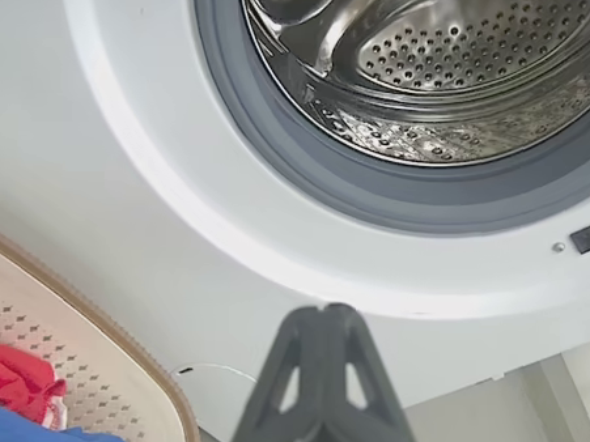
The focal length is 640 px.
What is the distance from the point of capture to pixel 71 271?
0.578 meters

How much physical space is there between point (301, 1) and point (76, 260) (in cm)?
43.3

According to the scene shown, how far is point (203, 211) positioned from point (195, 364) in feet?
0.609

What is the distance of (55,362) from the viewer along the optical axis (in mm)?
542

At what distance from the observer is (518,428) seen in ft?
5.060

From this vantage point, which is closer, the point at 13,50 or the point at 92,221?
the point at 13,50

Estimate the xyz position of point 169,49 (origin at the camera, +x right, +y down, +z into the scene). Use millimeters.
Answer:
(-85, -116, 457)

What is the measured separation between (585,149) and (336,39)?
45.4 centimetres

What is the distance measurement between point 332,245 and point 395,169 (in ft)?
0.265

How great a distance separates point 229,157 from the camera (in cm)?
49.9

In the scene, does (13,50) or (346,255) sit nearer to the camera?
(13,50)

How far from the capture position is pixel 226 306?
0.576m

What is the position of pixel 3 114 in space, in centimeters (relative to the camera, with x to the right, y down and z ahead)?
(-21.1, -7.6, 49.1)

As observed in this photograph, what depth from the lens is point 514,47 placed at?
803 millimetres

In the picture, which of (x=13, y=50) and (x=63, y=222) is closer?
(x=13, y=50)

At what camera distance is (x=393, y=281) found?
548mm

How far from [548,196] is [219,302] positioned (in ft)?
0.956

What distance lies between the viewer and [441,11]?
80.4cm

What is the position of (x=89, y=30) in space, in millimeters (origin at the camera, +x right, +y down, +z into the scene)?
(-137, -126, 454)

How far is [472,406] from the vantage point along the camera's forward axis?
1.383 meters

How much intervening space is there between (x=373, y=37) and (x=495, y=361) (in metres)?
0.458
